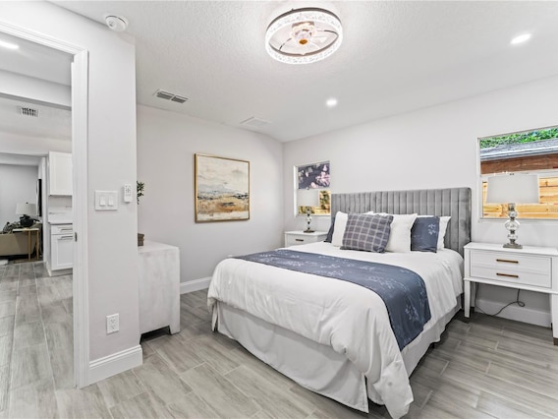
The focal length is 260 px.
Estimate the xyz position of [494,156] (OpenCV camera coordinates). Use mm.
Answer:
(2485, -610, 3107)

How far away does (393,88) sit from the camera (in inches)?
116

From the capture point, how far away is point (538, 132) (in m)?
2.86

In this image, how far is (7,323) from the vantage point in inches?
104

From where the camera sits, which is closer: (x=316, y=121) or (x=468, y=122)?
(x=468, y=122)

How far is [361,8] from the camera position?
178 centimetres

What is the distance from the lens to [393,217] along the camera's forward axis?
316cm

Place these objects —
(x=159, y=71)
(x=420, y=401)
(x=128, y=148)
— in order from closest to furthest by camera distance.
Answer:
(x=420, y=401)
(x=128, y=148)
(x=159, y=71)

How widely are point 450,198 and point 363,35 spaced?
2.22 meters

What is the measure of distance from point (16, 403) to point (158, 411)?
0.89 metres

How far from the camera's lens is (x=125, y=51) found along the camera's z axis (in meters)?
1.96

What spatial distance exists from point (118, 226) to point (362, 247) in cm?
240

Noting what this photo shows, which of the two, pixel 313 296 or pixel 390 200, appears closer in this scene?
pixel 313 296

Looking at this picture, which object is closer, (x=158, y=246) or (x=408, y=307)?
(x=408, y=307)

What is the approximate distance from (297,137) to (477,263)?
11.0 feet

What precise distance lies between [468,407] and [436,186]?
2516 mm

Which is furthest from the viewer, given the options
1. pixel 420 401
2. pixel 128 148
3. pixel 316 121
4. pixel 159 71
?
pixel 316 121

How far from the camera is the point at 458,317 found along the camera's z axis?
2.97m

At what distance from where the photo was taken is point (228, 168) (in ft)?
14.0

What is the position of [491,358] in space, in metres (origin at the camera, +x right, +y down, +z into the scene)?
(1.69, 1.18, 2.14)

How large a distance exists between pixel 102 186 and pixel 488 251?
11.5 feet

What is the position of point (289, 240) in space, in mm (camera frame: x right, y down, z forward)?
(167, 539, 4572)

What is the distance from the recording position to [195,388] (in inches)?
68.0
